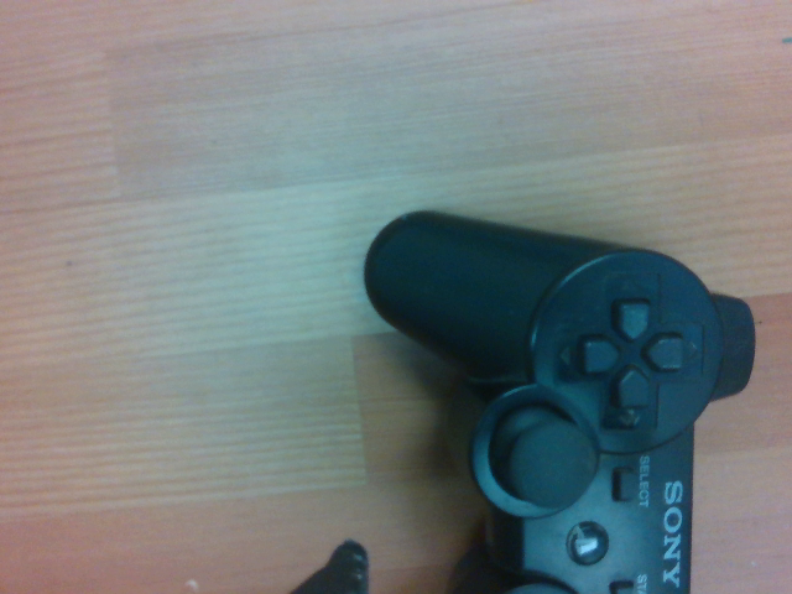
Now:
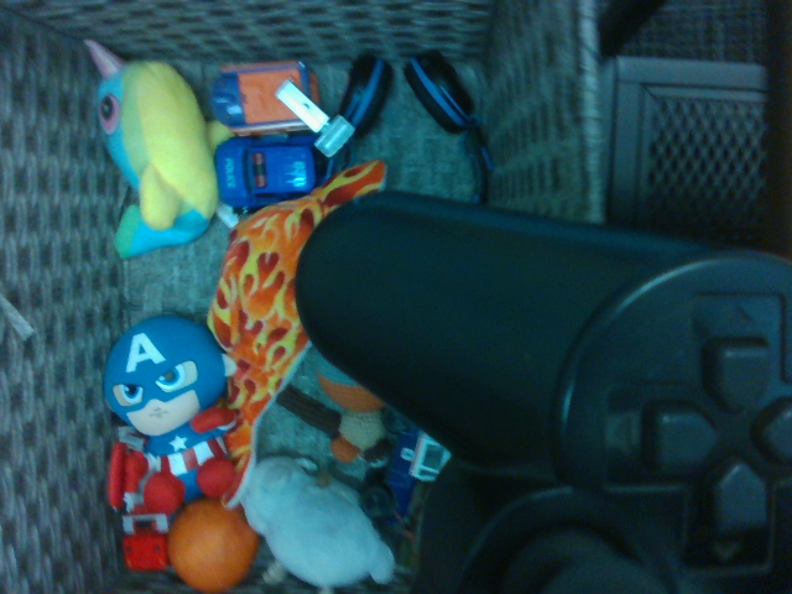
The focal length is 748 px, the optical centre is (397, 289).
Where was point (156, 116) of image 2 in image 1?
out of view
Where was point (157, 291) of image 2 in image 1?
out of view
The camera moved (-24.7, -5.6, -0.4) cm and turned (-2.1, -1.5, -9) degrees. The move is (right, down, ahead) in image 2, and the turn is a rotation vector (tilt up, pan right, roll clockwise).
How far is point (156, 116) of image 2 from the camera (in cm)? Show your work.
Same point in image 1: out of view, so can't triangulate
Depth by eye ≈ 53.9 cm
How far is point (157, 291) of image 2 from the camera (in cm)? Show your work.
Same point in image 1: out of view, so can't triangulate
Depth by eye ≈ 63.0 cm
